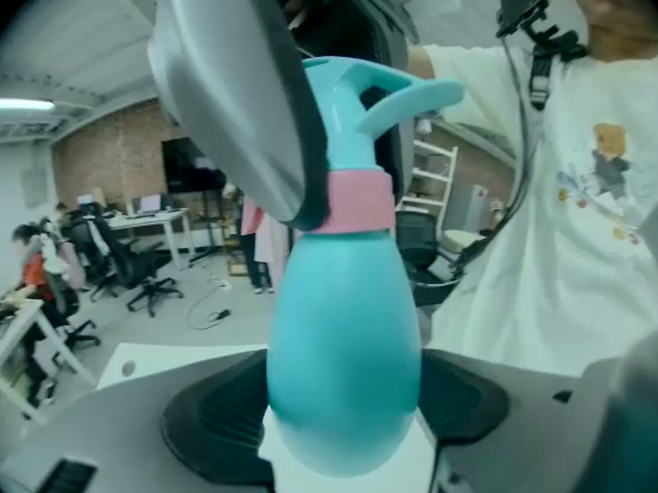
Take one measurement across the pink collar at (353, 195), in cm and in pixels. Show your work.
Actual size: about 1.7 cm
Endpoints: (353, 170), (353, 232)
Size in pixels = 232 - 170 = 62 px
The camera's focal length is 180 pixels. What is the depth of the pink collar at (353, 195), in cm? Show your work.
Depth = focal length * actual size / size in pixels = 180 * 1.7 / 62 = 4.9 cm
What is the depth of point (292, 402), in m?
0.052
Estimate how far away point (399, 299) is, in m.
0.054
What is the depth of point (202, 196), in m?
2.105
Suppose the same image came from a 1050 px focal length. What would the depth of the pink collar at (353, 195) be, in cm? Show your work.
Depth = focal length * actual size / size in pixels = 1050 * 1.7 / 62 = 28.8 cm
